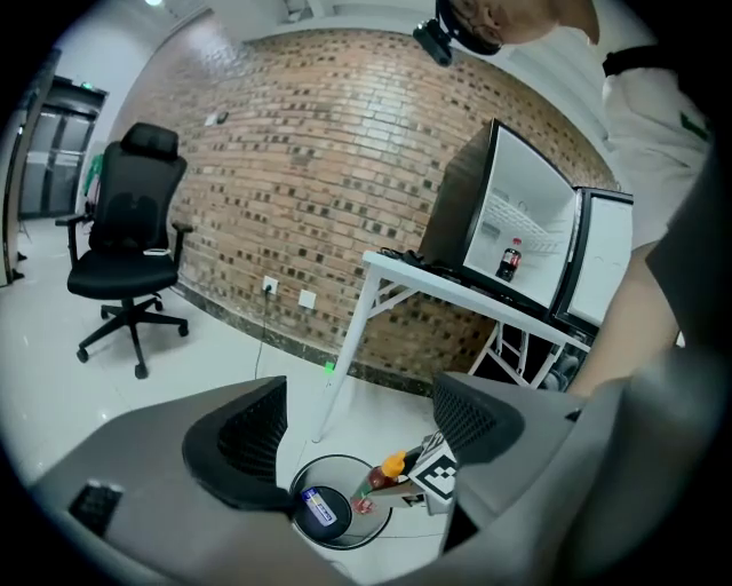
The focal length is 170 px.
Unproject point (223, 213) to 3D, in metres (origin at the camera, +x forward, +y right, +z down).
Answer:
(0.878, -0.894, -0.487)

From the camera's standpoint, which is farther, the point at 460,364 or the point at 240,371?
the point at 460,364

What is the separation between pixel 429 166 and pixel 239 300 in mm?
1381

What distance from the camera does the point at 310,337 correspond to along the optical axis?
3.296ft

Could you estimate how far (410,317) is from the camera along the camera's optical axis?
92.2 centimetres

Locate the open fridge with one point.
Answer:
(550, 228)

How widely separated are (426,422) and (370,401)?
0.351 metres

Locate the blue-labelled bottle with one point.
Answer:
(323, 511)

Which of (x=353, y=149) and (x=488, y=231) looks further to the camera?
(x=353, y=149)

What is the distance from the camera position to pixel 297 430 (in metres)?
0.574

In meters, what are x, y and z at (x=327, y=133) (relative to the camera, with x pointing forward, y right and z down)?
(0.740, -0.189, -0.852)

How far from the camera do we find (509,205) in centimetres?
36.8

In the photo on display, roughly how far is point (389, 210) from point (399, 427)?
1124 millimetres

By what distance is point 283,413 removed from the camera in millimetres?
80

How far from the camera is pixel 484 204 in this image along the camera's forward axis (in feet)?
1.116

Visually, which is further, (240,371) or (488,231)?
(240,371)

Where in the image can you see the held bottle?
(381,480)

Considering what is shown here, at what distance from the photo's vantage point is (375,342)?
0.973m

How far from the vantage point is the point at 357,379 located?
3.334 feet

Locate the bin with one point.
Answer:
(301, 484)
